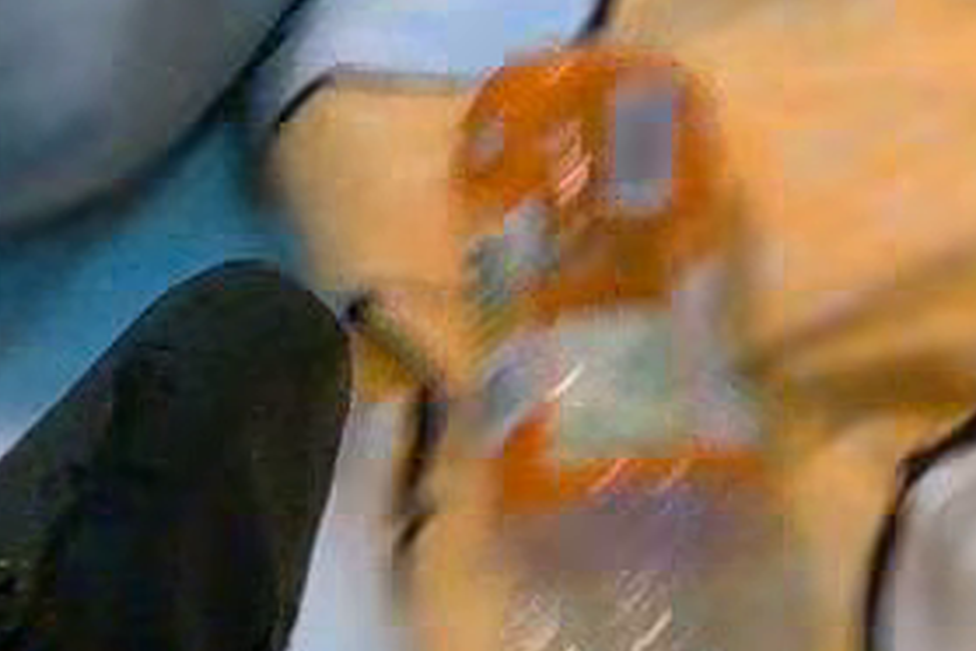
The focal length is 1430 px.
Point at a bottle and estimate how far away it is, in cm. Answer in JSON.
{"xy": [659, 600], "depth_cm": 26.9}
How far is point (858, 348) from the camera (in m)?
0.290
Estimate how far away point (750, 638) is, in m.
0.254
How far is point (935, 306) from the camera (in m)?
0.287
